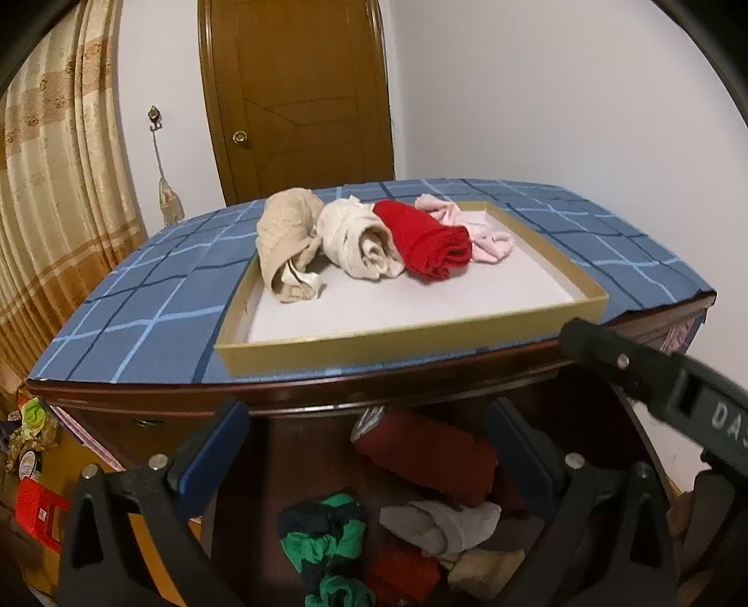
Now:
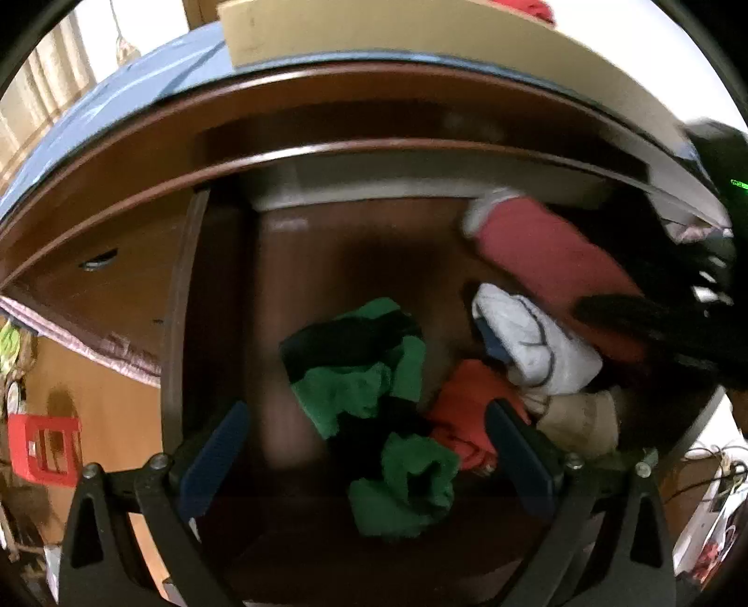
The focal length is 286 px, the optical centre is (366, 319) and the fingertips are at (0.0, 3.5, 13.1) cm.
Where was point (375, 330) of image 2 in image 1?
[334, 513]
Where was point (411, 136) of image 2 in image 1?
[336, 403]
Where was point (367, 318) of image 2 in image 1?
[331, 505]
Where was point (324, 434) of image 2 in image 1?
[298, 571]
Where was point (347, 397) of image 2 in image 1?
[307, 550]
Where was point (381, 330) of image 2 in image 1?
[335, 515]
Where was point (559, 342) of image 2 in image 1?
[448, 517]
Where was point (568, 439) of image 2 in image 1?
[473, 584]
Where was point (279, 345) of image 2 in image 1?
[275, 515]
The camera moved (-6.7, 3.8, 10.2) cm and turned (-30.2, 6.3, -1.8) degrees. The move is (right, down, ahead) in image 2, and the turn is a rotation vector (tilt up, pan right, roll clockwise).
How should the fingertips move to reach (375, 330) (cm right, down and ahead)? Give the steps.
In image 1: (334, 513)
Lens distortion: too large to triangulate
Estimated depth ≈ 16.2 cm
Right of the camera = (x − centre x) × depth / focal length = (375 − 366) × 16.2 / 286 = 0.5 cm
Down from the camera = (y − centre y) × depth / focal length = (330 − 319) × 16.2 / 286 = 0.6 cm
Offset = (right, down, depth) − fingertips = (0.5, 0.6, 16.2) − (0.0, 3.5, 13.1) = (0.5, -2.9, 3.1) cm
Between the fingers? no
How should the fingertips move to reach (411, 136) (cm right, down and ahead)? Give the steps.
In image 1: (336, 403)
Lens distortion: too large to triangulate
Estimated depth ≈ 12.1 cm
Right of the camera ≈ 2.3 cm
Down from the camera ≈ -9.2 cm
Offset = (right, down, depth) − fingertips = (2.3, -9.2, 12.1) − (0.0, 3.5, 13.1) = (2.3, -12.7, -1.0) cm
Between the fingers? no
